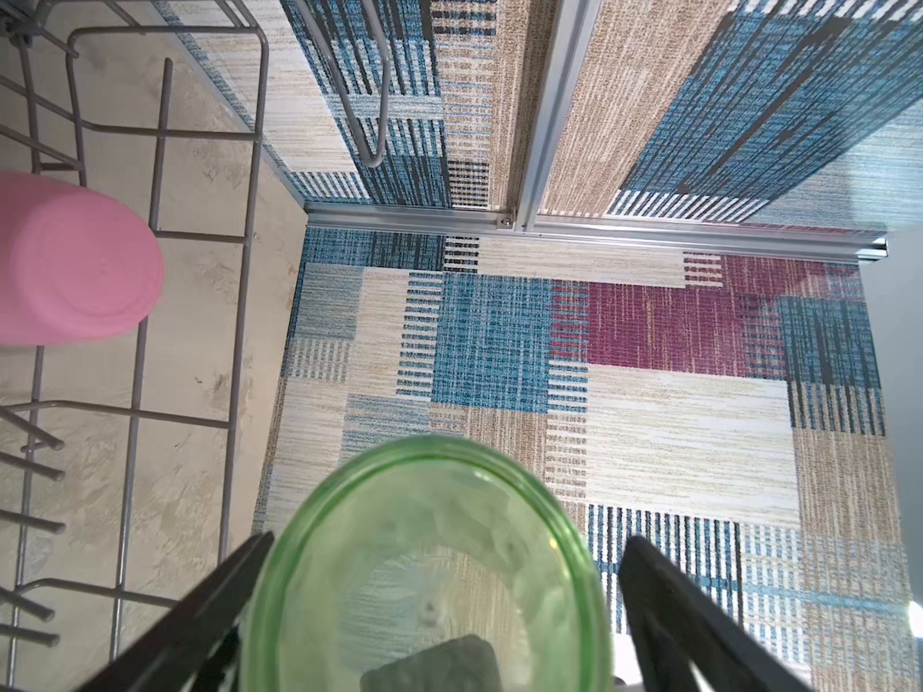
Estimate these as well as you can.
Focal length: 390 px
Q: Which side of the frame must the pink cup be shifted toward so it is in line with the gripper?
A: right
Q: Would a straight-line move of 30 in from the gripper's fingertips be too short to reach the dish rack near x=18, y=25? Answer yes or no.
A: No
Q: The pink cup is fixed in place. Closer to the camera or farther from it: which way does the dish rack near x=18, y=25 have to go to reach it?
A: closer
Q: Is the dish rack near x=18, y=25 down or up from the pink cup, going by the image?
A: up
